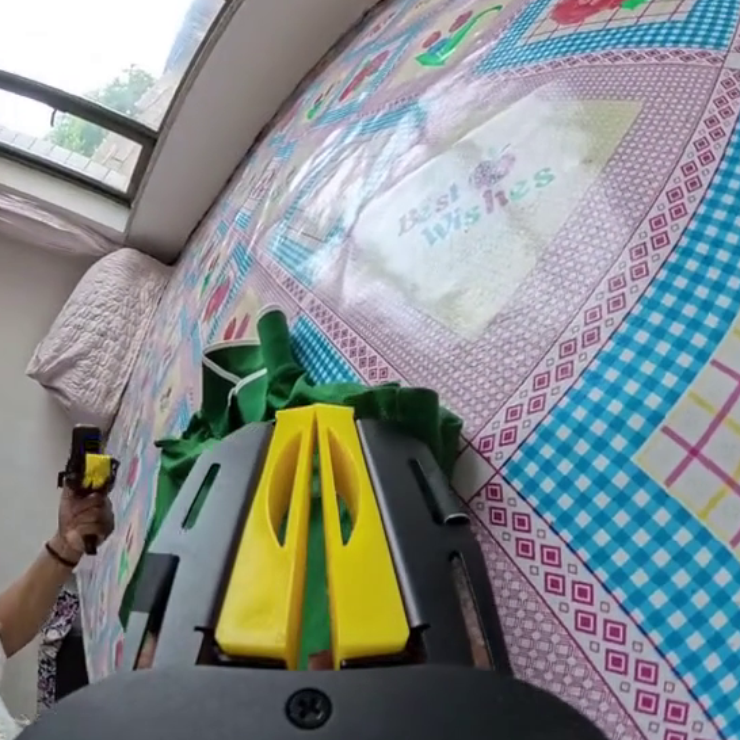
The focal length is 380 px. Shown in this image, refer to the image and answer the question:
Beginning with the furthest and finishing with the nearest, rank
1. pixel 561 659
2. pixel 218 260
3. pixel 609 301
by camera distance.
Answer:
1. pixel 218 260
2. pixel 609 301
3. pixel 561 659

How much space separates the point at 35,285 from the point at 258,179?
212.3 centimetres

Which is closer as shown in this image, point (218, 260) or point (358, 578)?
point (358, 578)

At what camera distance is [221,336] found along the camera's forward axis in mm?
602

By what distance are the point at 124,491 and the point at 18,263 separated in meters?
2.206

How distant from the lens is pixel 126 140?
5.584ft

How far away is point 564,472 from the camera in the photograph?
134 mm

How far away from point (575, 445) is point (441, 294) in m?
0.128

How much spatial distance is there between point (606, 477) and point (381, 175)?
35.0cm

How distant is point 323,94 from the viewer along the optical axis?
2.744 feet

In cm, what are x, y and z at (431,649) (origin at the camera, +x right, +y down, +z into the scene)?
(1.2, 4.7, 5.3)

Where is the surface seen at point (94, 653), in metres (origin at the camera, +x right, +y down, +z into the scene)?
(-0.736, 0.757, 0.659)

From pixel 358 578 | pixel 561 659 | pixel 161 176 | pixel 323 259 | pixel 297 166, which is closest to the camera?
pixel 358 578

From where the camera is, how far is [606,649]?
0.091m

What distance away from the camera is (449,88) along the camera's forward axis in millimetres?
339

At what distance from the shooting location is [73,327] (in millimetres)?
1725

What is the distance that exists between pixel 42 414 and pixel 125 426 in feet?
4.165

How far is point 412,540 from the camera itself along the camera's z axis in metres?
0.073

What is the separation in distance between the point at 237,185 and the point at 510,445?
1.491 metres

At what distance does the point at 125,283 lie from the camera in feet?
6.381

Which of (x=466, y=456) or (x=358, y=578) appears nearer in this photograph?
(x=358, y=578)

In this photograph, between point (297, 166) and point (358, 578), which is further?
point (297, 166)

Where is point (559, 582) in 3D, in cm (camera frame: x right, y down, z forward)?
(7.1, 7.4, 11.6)
